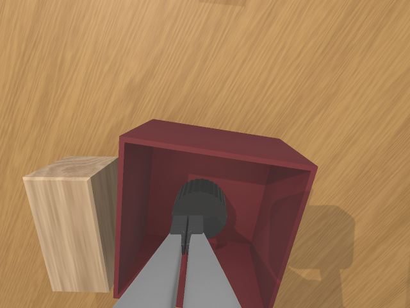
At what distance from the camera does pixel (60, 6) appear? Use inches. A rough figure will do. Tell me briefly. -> Pixel (60, 6) appears at a camera distance of 6 in.
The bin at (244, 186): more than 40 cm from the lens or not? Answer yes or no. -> No.
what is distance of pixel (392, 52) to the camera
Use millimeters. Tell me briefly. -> Looking through the camera, pixel (392, 52) is about 152 mm away.
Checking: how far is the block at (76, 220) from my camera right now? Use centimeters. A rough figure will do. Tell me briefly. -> The camera is separated from the block at (76, 220) by 14 cm.
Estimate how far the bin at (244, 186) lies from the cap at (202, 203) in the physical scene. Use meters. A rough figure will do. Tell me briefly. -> The distance separating the cap at (202, 203) and the bin at (244, 186) is roughly 0.04 m.
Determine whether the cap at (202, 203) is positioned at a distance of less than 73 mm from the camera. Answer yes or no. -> No.
